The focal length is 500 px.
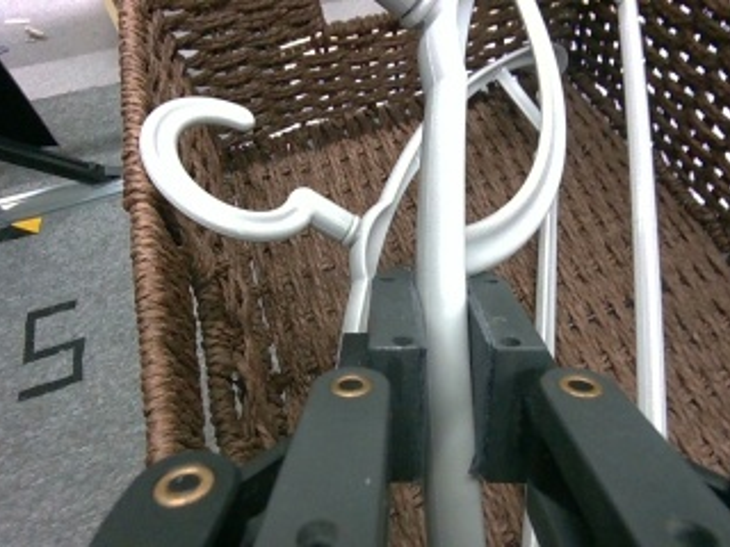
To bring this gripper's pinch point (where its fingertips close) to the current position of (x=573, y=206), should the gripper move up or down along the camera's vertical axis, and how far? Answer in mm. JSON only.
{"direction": "up", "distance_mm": 46}

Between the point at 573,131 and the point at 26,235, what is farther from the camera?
the point at 26,235

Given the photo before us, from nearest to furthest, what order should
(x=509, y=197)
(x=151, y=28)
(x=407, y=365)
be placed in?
(x=407, y=365) → (x=151, y=28) → (x=509, y=197)

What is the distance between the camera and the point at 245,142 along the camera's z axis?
311 millimetres

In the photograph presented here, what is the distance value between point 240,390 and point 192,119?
0.322ft

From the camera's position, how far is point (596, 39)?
0.992 feet

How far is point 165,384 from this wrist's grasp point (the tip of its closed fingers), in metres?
0.07

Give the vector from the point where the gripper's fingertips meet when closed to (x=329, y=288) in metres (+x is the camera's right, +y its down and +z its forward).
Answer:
(-0.034, 0.000, 0.145)

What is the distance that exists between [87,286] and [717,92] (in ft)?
3.72

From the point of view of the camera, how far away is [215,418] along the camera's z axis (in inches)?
6.48

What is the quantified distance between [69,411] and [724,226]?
1.02m

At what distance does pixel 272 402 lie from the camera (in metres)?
0.22

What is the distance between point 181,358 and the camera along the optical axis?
13.5 centimetres

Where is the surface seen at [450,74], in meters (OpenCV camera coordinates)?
(0.021, -0.048, 0.117)

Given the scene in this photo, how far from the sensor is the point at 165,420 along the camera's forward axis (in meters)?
0.12

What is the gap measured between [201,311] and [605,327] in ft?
0.60

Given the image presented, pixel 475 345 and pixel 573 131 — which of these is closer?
pixel 475 345

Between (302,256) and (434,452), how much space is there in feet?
0.64

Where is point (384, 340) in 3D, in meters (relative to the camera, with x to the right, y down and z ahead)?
(0.003, 0.011, 0.081)

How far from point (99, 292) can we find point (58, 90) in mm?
829

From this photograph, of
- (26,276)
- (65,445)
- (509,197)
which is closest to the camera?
(509,197)

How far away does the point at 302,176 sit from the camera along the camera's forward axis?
300 millimetres

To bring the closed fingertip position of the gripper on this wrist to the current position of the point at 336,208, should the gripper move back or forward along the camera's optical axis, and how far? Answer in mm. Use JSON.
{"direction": "forward", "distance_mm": 77}

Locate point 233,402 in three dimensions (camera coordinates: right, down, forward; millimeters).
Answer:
(-45, 44, 173)

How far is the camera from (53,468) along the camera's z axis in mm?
857

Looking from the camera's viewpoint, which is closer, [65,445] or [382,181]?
[382,181]

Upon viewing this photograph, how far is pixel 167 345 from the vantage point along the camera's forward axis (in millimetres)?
130
